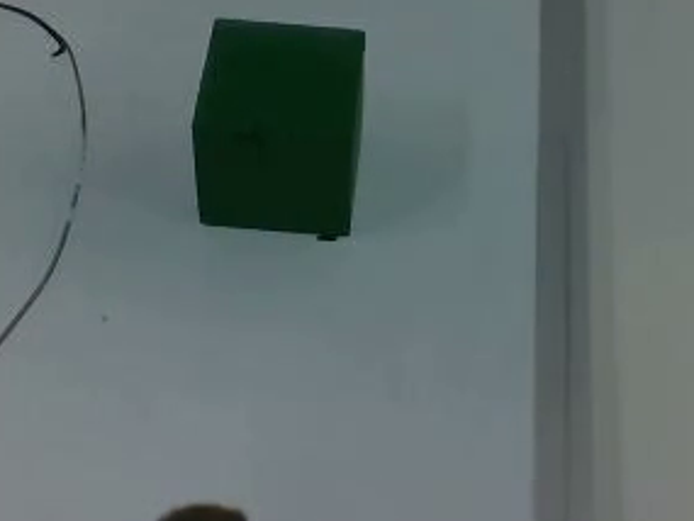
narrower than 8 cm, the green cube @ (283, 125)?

Yes.

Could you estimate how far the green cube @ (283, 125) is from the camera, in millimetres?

That's 448 mm.

